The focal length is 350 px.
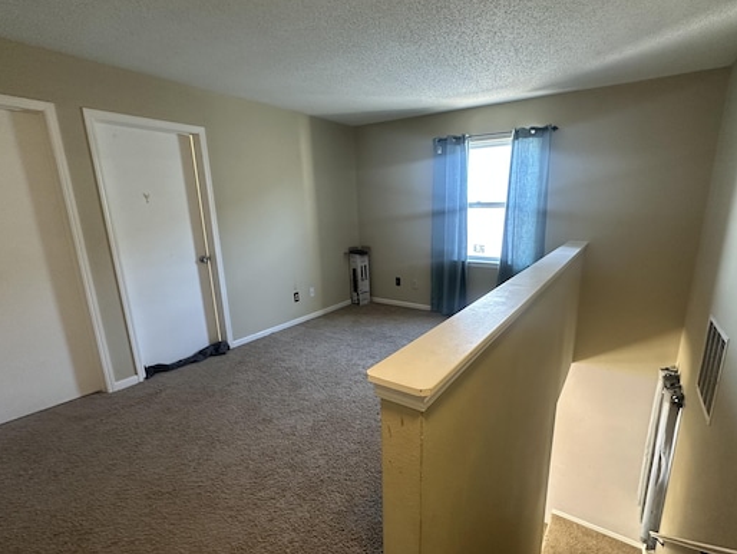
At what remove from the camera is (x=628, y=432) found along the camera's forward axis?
3.50 meters

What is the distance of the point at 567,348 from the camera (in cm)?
293

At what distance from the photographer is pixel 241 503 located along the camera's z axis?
1728 mm

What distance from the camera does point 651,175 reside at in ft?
9.95

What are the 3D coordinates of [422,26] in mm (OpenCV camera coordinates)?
(327, -1443, 2081)

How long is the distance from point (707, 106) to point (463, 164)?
213cm

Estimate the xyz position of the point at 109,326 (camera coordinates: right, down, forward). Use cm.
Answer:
(-197, 39, 286)

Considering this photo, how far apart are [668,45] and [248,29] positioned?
8.93 ft

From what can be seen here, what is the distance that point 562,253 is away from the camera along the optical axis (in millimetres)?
2749

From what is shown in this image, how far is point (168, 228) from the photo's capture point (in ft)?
10.6

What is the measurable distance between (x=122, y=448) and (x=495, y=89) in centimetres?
401

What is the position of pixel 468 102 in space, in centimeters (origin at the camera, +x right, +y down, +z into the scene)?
(108, -183, 372)

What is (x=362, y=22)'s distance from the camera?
2.05 meters

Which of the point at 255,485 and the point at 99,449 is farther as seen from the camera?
the point at 99,449

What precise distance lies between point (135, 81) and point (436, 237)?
3.18 m

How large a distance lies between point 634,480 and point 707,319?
99.6 inches

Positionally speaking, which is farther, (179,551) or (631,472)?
(631,472)

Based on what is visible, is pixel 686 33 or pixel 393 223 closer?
pixel 686 33

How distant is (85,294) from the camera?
273 cm

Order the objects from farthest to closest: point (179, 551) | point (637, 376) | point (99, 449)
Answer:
1. point (637, 376)
2. point (99, 449)
3. point (179, 551)

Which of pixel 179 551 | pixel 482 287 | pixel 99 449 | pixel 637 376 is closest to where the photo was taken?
pixel 179 551

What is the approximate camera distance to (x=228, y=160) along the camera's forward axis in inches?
140

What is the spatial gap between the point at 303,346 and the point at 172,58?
255 centimetres
